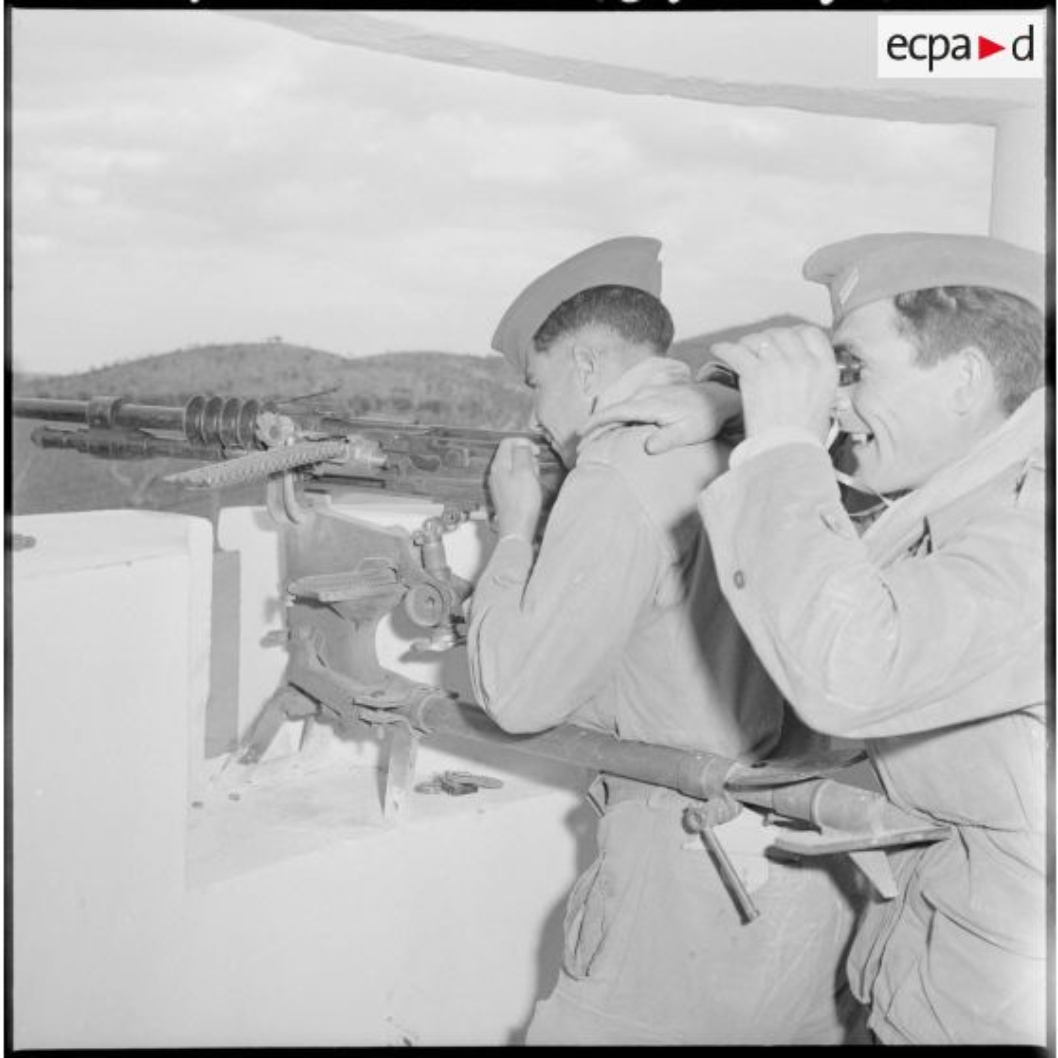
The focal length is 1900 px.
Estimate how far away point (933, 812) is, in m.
2.12
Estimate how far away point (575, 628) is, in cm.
235.6
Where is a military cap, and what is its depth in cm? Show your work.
Position in the image: (922, 268)
Endpoints: (804, 270), (1041, 266)
Apparent span = sqrt((1041 - 804)**2 + (270 - 266)**2) = 237 px
True span ~ 26.4 cm
Depth = focal length * true span / apparent span = 1900 * 26.4 / 237 = 211.6 cm
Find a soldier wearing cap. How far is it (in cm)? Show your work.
Position in the image: (907, 598)
Endpoints: (856, 239), (969, 1041)
Apparent span = sqrt((969 - 856)**2 + (1041 - 239)**2) = 810 px
True span ~ 87.9 cm
Depth = focal length * true span / apparent span = 1900 * 87.9 / 810 = 206.2 cm
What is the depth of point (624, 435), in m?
2.44
